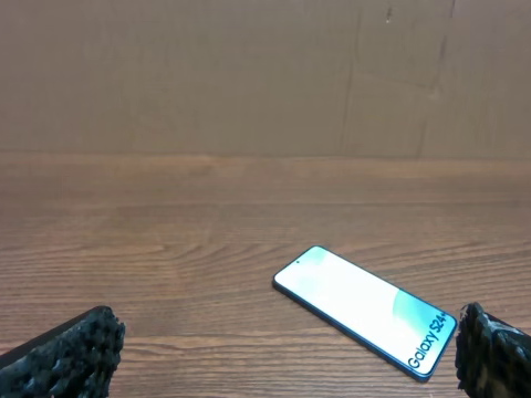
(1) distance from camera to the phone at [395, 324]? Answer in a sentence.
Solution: The distance from the camera to the phone at [395, 324] is 30.6cm.
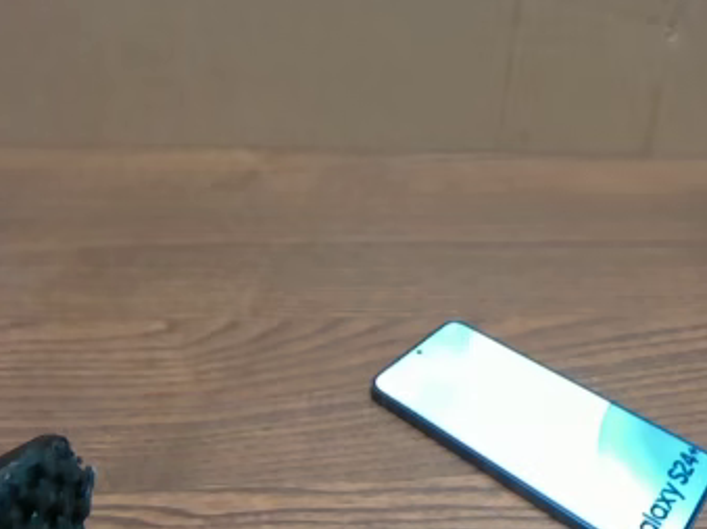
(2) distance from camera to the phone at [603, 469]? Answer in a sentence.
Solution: The distance from the camera to the phone at [603, 469] is 30.6cm.
